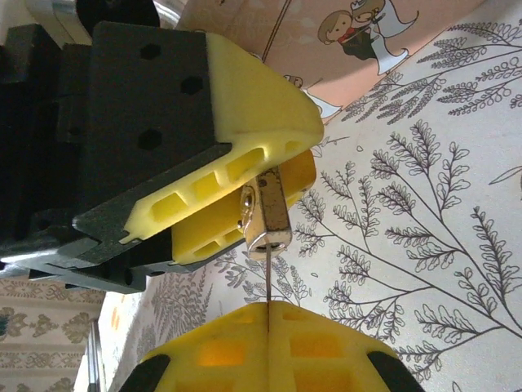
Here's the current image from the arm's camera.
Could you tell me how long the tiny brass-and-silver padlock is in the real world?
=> around 26 mm
